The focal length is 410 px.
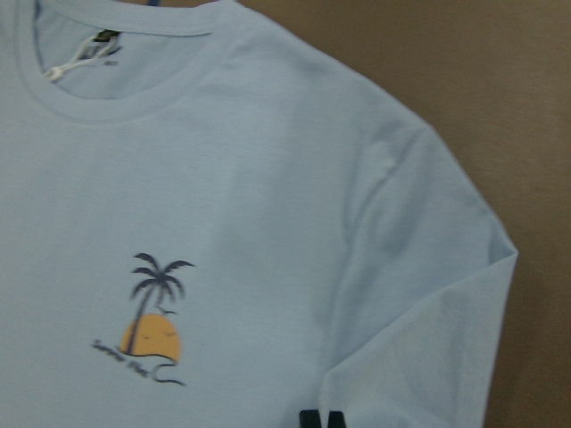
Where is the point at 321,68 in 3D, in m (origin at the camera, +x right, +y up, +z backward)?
(0.022, 0.092, -0.263)

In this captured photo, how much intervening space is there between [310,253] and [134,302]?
10.8 cm

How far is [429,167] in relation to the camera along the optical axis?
9.24 inches

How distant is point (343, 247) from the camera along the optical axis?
23.1cm

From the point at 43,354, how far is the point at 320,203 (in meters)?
0.188

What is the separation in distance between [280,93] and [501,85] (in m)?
0.132

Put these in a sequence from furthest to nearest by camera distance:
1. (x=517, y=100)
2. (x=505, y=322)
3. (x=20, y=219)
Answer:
(x=20, y=219) > (x=517, y=100) > (x=505, y=322)

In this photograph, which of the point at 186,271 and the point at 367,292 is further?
the point at 186,271

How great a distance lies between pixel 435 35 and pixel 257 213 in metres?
0.157

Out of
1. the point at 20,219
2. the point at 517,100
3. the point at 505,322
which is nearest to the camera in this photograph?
the point at 505,322

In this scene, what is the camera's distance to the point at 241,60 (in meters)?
0.276

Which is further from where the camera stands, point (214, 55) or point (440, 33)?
point (214, 55)

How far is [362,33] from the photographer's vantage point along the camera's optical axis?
0.266 m

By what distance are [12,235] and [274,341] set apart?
0.624ft

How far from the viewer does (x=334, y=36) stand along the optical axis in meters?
0.269

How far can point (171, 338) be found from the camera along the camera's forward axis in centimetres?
23.3

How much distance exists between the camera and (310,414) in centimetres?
17.2

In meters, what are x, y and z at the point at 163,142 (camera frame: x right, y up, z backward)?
(-0.081, 0.046, -0.271)

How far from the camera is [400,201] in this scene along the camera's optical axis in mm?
231

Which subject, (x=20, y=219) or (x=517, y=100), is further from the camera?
(x=20, y=219)

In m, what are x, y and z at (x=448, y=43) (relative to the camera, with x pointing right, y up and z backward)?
(0.099, 0.104, -0.253)

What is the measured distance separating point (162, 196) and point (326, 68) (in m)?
0.132

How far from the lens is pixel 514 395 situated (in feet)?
0.653
